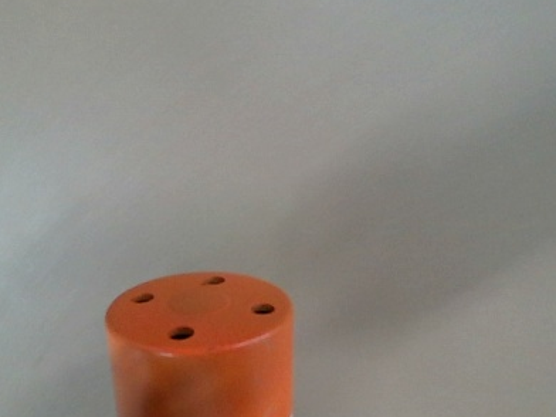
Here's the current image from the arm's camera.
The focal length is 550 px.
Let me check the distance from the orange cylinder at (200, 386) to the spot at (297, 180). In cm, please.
13.3 centimetres
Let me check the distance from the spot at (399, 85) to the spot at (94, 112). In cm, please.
12.4 centimetres
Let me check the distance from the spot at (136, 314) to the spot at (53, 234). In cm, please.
13.4 centimetres
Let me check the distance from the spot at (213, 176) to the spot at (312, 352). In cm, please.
9.2 centimetres
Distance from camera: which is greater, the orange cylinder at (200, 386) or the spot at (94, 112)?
The spot at (94, 112)
